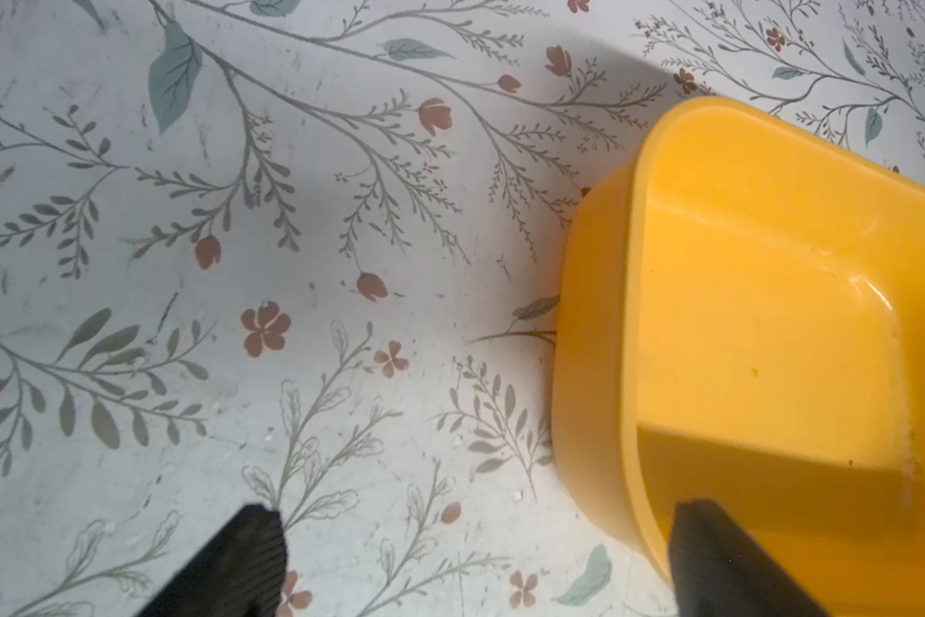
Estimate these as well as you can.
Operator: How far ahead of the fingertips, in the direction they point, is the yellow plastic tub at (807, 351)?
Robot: 0.15 metres
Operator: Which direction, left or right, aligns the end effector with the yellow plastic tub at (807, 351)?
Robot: right
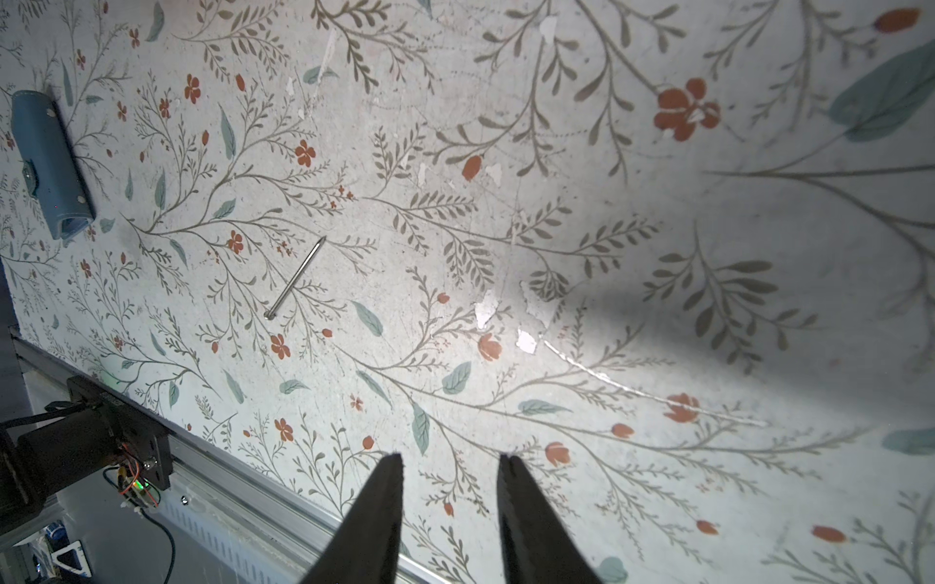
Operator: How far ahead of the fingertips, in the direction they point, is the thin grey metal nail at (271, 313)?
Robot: 0.13 metres
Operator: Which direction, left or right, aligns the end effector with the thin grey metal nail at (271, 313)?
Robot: left
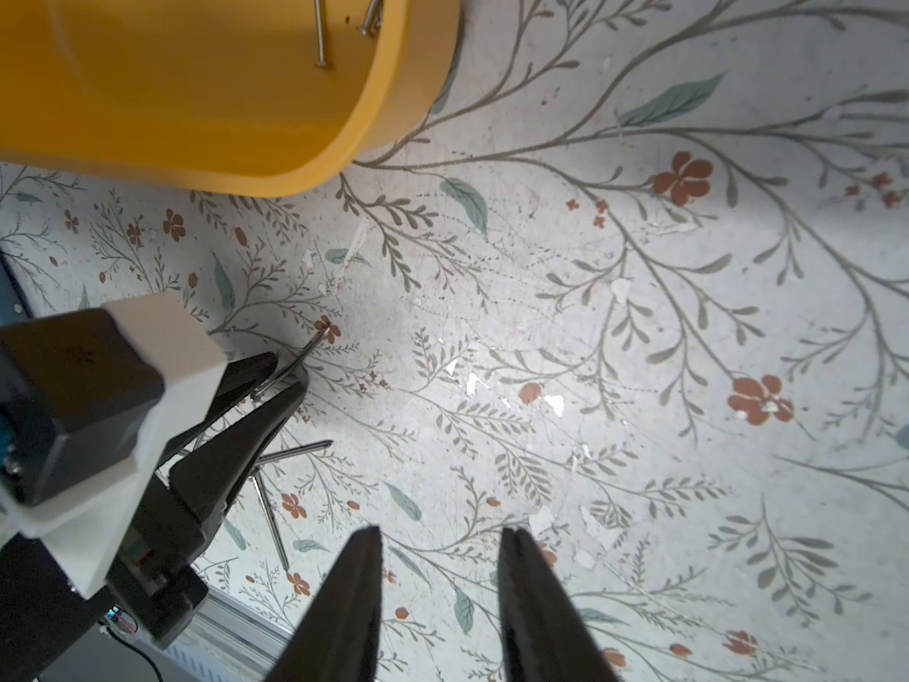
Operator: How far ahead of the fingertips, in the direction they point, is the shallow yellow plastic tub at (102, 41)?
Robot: 0.19 metres
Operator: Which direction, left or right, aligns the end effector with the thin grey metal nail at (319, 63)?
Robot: left
